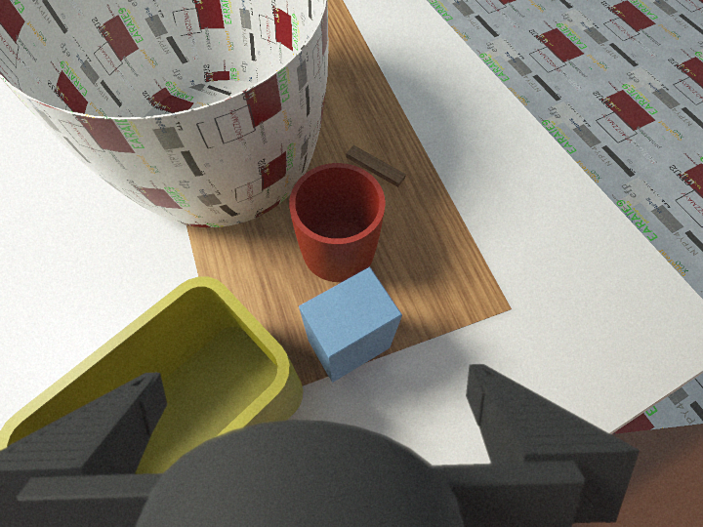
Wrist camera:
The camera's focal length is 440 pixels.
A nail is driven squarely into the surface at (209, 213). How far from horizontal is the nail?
12 deg.
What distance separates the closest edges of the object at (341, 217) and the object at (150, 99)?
0.023 meters.
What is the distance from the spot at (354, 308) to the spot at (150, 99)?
0.378 meters.
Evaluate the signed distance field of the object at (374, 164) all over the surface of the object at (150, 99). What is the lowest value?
0.035 meters.
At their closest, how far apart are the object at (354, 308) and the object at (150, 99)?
0.121 meters.
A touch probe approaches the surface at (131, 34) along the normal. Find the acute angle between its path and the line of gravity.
81 deg.
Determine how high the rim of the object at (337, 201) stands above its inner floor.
0.084 meters.
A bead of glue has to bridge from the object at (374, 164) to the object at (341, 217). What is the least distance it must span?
0.061 meters.
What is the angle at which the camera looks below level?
65 deg.
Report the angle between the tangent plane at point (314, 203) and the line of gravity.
2 deg.
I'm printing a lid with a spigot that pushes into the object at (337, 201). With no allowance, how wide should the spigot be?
0.070 meters.
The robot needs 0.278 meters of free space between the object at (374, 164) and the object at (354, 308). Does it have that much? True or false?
False.
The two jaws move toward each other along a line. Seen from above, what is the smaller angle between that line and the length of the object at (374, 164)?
37 deg.
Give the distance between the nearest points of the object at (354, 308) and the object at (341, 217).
0.029 meters.
